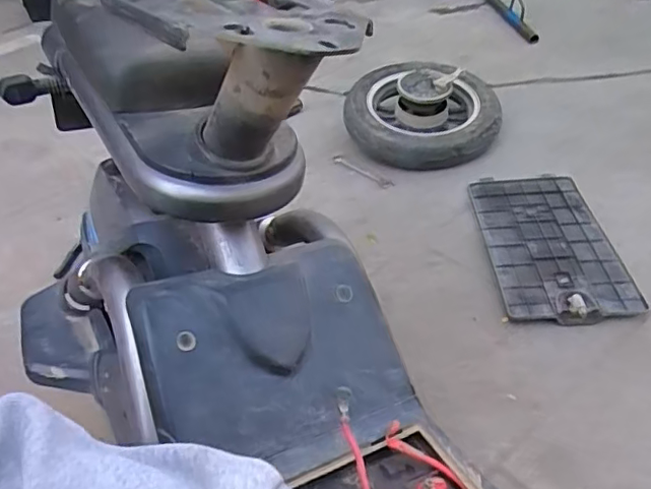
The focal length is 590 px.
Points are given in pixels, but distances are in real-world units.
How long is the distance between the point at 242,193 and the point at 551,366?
62.5 cm

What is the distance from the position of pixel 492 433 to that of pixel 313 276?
435 millimetres

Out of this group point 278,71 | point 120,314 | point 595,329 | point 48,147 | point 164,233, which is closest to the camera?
point 278,71

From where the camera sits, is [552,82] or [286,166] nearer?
[286,166]

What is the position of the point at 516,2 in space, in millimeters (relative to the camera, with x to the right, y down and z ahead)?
(658, -833, 2071)

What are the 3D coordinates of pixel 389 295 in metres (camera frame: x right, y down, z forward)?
(0.115, 0.092, 1.071)

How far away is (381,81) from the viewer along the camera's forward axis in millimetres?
1452

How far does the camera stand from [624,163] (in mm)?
1315

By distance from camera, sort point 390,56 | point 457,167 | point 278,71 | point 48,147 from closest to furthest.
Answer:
point 278,71 → point 457,167 → point 48,147 → point 390,56

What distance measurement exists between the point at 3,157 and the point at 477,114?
1242 millimetres

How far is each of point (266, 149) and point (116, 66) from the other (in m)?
0.17

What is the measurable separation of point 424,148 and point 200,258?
82.5 cm

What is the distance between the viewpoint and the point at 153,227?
0.62 metres

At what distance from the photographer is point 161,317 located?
1.527ft

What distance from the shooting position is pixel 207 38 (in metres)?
0.50

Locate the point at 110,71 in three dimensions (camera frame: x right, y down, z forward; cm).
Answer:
(-19.6, -15.7, 53.6)

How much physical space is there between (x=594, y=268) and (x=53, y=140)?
4.408 feet

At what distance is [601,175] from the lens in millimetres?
1283

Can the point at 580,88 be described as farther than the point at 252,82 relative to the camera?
Yes

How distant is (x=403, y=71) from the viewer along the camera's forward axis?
4.755 ft

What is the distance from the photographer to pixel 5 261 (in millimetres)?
1195

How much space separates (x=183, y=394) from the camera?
0.45 m

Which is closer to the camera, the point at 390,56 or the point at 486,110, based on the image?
the point at 486,110
